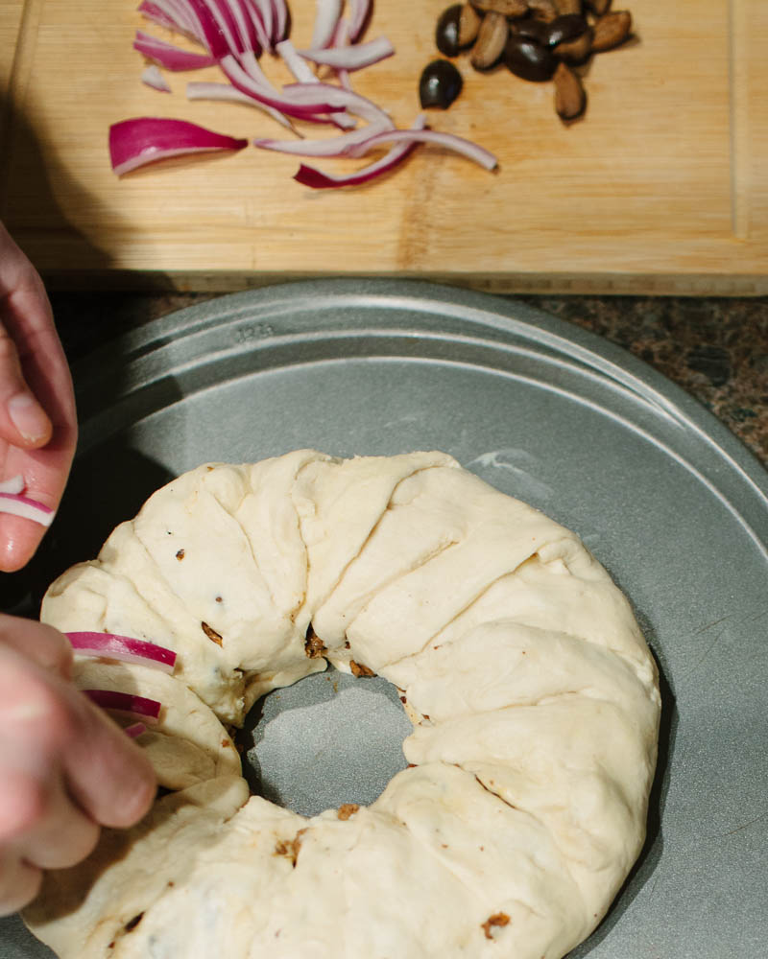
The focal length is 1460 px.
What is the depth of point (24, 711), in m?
0.357
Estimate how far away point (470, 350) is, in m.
0.571
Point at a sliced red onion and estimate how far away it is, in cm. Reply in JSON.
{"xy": [428, 137], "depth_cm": 60.6}
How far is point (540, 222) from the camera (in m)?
0.595
